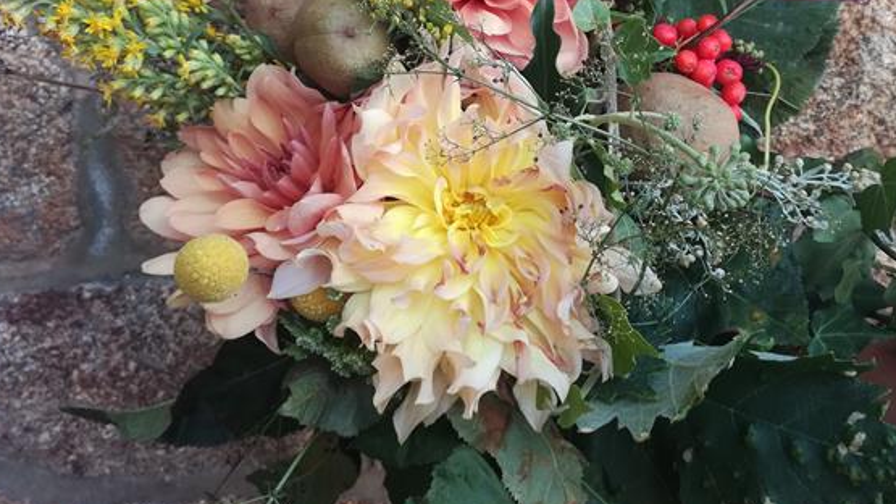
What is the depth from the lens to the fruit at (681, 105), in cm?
49.0
